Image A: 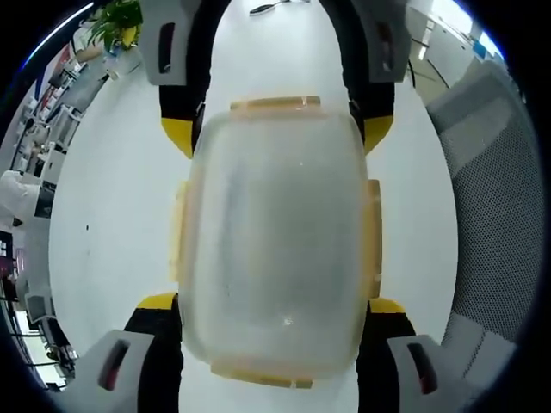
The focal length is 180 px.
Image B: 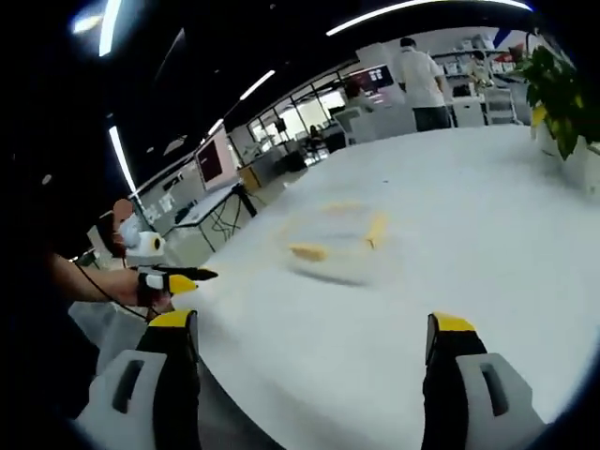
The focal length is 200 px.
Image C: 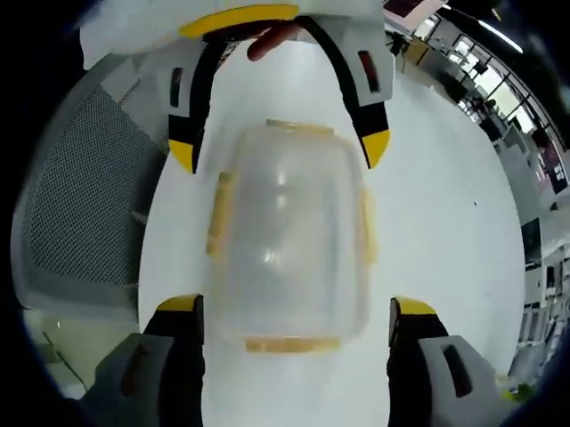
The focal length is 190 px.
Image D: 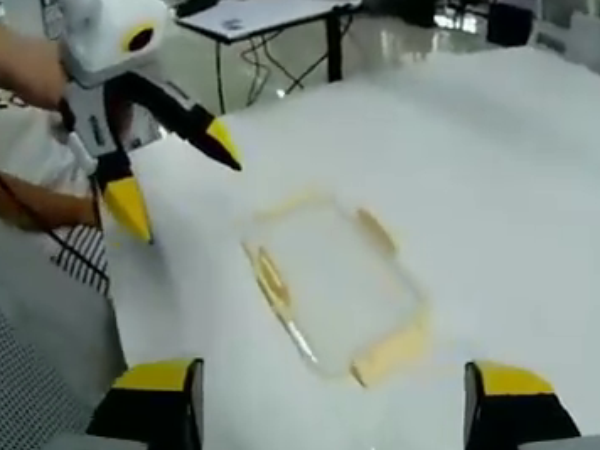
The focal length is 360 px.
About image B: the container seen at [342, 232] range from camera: 41.6 centimeters
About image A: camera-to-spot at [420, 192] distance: 14.8 centimeters
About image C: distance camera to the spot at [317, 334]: 16.9 centimeters
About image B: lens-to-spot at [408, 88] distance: 180.5 centimeters
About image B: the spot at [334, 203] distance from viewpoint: 55.6 centimeters
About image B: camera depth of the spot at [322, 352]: 21.2 centimeters
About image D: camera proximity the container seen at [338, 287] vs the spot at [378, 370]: The spot at [378, 370]
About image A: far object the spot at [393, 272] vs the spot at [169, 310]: The spot at [393, 272]
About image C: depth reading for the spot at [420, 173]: 26.5 centimeters
